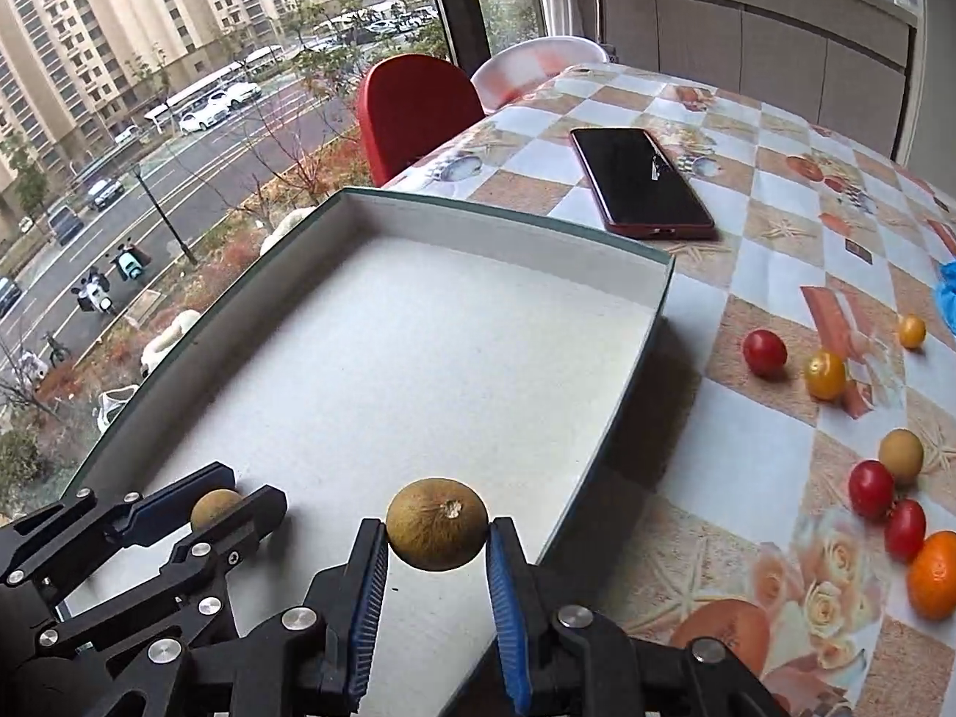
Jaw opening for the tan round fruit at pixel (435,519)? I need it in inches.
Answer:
1.0 in
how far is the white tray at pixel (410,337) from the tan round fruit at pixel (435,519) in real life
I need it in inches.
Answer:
5.3 in
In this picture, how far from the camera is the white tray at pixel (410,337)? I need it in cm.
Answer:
22.7 cm
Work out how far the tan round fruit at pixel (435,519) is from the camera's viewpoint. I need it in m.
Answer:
0.109 m
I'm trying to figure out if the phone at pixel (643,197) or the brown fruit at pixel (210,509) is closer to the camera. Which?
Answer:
The brown fruit
